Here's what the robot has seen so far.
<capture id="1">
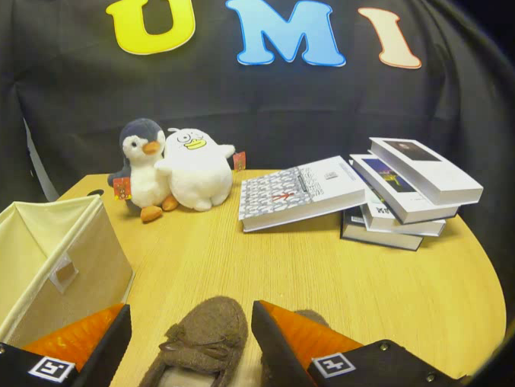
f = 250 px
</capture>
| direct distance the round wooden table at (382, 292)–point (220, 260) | 0.280 m. |
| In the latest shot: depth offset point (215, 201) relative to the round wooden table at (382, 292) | 0.214 m. |
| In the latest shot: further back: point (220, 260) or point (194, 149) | Point (194, 149). |
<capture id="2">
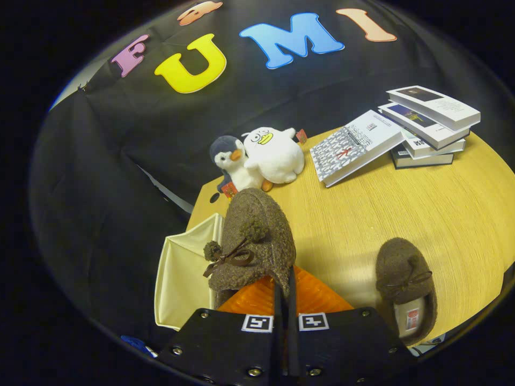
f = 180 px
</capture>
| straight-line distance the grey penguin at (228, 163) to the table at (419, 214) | 0.480 m. |
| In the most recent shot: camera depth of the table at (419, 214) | 0.233 m. |
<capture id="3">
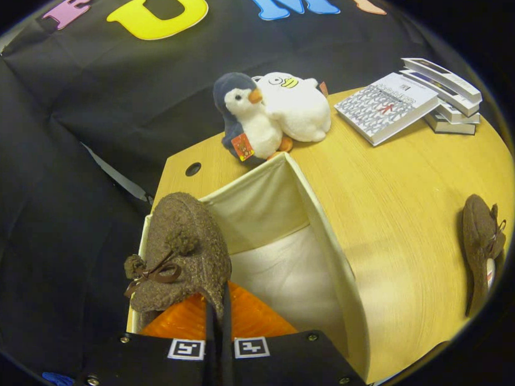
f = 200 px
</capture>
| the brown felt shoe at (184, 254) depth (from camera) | 0.123 m. |
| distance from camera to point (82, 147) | 0.595 m. |
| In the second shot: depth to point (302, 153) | 0.500 m. |
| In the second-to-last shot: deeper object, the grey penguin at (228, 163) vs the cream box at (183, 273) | The grey penguin. |
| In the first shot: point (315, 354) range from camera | 0.083 m. |
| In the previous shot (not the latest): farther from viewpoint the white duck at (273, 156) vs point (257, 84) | Point (257, 84). |
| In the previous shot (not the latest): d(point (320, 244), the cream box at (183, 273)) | 0.320 m. |
